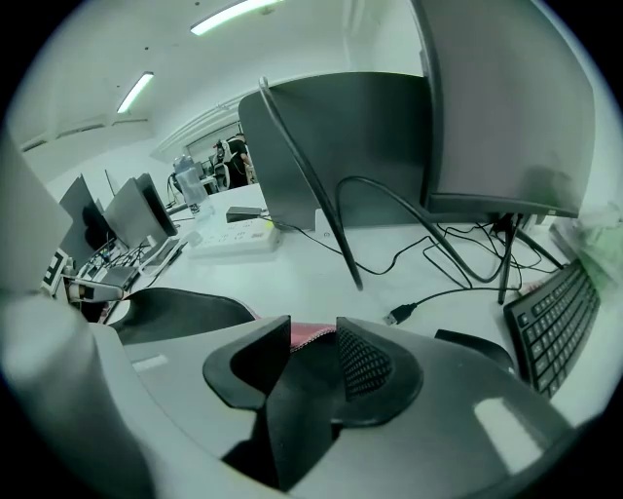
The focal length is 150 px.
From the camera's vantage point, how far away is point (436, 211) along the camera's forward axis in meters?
0.10

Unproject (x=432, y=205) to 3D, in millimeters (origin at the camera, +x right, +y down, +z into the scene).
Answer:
(104, -34, 103)

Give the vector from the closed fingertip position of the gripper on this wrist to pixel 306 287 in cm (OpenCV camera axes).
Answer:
(-0.2, 0.6, 8.4)

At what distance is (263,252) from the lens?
0.858 feet

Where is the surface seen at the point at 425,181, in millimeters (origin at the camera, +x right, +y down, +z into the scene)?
(97, -54, 101)

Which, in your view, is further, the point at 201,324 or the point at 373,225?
the point at 373,225

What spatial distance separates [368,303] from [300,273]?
0.10 m

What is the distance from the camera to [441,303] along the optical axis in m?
0.13

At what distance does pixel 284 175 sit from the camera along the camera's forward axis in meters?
0.21

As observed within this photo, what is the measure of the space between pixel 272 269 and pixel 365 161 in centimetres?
21.5

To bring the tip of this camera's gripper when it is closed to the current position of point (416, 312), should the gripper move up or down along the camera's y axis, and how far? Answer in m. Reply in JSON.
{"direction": "down", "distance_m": 0.024}

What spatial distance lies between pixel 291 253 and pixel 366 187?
163 mm

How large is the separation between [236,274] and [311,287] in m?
0.14

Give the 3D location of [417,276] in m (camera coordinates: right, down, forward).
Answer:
(0.143, 0.044, 0.172)

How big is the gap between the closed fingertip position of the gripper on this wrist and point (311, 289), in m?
0.08

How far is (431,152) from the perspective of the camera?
8.3 cm

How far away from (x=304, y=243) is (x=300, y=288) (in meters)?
0.10

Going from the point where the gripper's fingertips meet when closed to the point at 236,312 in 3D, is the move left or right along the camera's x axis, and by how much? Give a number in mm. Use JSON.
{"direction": "left", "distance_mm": 95}

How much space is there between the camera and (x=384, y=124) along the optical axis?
14.4 centimetres

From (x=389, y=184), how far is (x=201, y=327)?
33.1 centimetres

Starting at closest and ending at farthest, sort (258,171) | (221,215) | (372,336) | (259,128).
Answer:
(372,336) < (259,128) < (258,171) < (221,215)

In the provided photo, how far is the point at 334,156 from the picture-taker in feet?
0.60

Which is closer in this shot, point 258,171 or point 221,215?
point 258,171

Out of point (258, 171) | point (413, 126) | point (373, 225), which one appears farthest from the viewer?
point (373, 225)

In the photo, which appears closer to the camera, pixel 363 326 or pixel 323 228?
pixel 363 326

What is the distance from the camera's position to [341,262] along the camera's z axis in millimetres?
217

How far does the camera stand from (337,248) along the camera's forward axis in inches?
9.53
